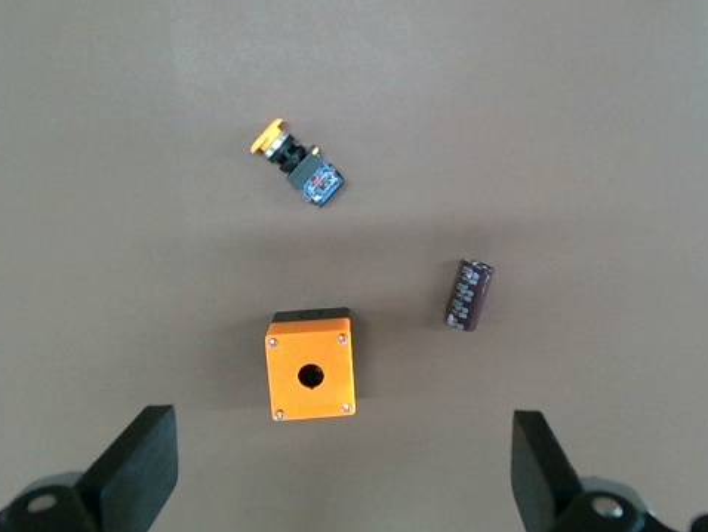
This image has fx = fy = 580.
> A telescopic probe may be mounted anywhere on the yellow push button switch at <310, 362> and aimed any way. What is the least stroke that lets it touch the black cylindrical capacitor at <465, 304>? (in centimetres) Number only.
9.0
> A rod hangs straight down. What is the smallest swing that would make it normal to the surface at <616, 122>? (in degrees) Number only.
0
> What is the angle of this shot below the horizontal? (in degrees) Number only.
75
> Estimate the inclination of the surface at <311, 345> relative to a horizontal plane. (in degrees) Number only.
4
